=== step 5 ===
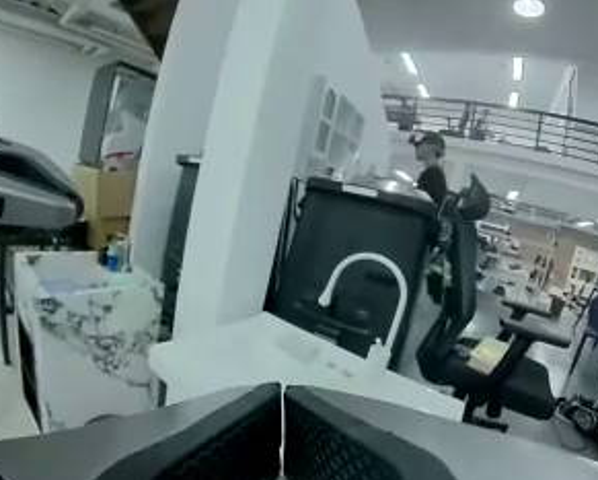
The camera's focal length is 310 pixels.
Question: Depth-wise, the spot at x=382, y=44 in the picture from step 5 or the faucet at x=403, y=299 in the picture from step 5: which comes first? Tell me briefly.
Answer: It's the faucet at x=403, y=299 in the picture from step 5.

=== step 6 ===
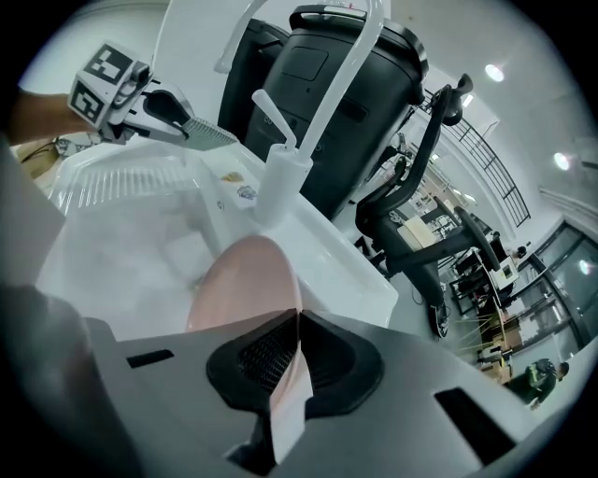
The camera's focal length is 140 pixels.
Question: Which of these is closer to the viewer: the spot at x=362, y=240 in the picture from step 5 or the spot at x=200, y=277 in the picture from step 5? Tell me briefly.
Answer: The spot at x=200, y=277 in the picture from step 5 is closer to the camera.

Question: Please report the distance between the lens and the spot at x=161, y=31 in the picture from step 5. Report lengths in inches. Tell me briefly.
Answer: Approximately 96.7 in.

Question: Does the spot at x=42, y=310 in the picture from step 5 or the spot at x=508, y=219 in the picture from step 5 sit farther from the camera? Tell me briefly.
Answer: The more distant is the spot at x=508, y=219 in the picture from step 5.

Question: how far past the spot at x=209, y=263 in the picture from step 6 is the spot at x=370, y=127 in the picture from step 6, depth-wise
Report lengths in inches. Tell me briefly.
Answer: by 2.3 in

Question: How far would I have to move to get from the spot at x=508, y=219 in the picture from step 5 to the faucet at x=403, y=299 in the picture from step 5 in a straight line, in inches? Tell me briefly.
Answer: approx 219.1 in

